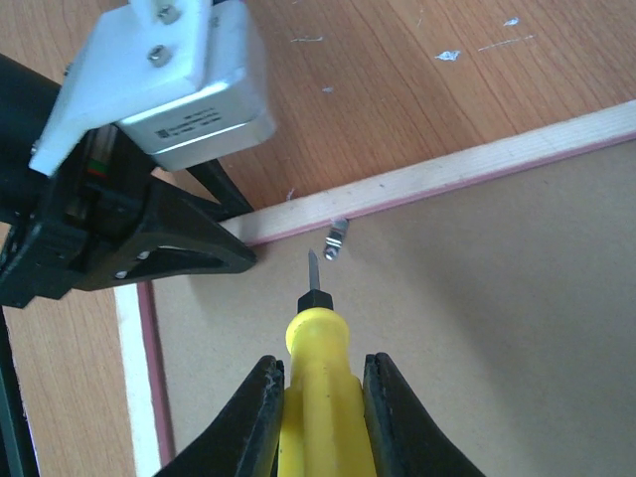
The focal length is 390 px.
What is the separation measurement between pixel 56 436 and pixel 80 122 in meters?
0.215

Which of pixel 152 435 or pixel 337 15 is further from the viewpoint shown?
pixel 337 15

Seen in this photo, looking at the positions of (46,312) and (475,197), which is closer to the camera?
(475,197)

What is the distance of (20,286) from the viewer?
0.136 meters

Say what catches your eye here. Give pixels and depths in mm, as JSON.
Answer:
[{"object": "screwdriver", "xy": [313, 333], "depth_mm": 105}, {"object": "brown backing board", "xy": [477, 329], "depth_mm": 186}, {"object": "table", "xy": [397, 80], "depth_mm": 223}]

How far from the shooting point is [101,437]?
0.222 metres

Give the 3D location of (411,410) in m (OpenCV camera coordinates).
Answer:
(0.016, 0.029, 0.065)

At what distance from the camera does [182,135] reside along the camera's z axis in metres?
0.113

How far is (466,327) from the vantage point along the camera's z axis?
0.187m

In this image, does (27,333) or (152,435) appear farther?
(27,333)

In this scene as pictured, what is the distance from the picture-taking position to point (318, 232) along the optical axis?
211 mm

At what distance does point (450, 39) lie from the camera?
0.220m

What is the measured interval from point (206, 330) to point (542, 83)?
227mm

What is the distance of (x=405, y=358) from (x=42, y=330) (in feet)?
0.735

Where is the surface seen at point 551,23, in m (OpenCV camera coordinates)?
(0.127, -0.116, 0.209)

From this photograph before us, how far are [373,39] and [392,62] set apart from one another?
20 millimetres

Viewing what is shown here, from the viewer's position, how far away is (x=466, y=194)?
7.78 inches

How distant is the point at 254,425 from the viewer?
0.203ft
